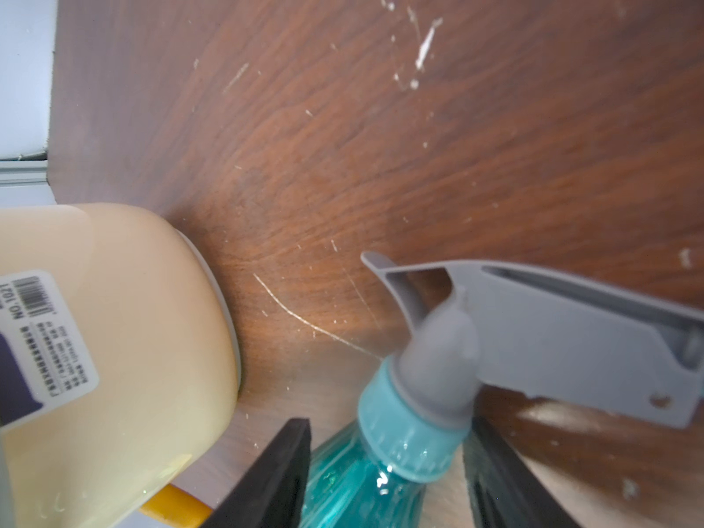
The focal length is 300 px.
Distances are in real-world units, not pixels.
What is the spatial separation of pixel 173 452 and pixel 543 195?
197mm

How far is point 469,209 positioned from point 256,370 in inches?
6.15

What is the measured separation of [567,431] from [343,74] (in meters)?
0.117

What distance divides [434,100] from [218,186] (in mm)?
123

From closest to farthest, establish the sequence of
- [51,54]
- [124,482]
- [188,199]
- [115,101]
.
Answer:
[124,482] → [188,199] → [115,101] → [51,54]

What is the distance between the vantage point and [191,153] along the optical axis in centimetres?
17.2

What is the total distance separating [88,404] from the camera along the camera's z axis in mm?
124

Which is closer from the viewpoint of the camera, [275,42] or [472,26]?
[472,26]

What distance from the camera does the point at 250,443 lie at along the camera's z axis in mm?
217

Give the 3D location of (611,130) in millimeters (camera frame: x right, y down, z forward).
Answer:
(53, -25, 56)

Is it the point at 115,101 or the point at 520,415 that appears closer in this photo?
the point at 520,415

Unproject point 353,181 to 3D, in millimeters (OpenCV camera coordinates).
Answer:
(1, -26, 102)

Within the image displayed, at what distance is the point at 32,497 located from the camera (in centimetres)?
11.4

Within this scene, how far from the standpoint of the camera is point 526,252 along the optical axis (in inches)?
2.83

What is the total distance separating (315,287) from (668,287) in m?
0.108

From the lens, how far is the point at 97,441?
128 millimetres

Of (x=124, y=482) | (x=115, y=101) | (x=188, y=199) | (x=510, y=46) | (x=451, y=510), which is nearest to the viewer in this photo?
(x=510, y=46)

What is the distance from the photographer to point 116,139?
251 mm

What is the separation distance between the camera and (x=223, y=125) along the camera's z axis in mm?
146

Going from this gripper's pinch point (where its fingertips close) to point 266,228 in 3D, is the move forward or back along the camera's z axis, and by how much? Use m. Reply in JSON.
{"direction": "forward", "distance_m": 0.047}

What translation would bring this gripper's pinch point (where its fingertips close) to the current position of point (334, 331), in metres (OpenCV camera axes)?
(-0.015, -0.024, 0.033)

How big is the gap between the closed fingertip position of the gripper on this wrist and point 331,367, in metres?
0.044

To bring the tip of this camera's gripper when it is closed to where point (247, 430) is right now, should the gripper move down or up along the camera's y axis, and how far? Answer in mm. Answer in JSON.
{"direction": "down", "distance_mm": 59}

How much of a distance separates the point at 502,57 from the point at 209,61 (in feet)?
0.435

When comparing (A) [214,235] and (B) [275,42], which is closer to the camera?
(B) [275,42]

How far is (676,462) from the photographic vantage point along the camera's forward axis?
6.1 cm

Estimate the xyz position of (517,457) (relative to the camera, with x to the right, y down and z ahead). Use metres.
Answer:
(0.042, 0.045, 0.071)
